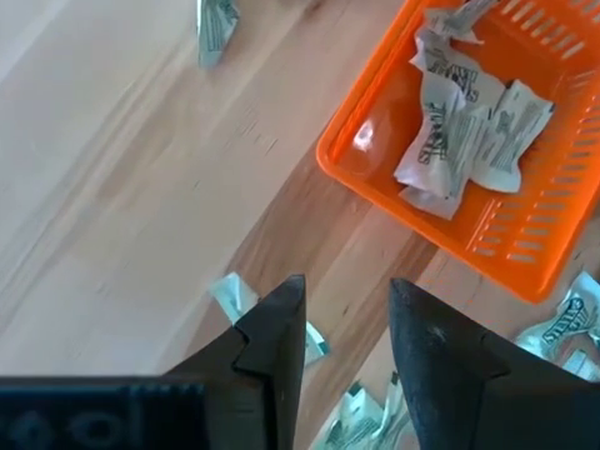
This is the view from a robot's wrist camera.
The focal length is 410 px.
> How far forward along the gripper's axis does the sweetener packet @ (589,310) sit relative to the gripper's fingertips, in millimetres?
About 102 mm.
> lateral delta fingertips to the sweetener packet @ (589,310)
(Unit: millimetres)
145 mm right.
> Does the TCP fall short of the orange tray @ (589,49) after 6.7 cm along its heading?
Yes.
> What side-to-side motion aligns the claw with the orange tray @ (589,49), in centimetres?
13.5 cm right.
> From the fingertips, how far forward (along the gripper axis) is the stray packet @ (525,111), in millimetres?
About 132 mm.
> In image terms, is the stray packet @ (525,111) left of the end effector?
No.
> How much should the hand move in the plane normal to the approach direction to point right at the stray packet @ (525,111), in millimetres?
104 mm right, then 40 mm up.
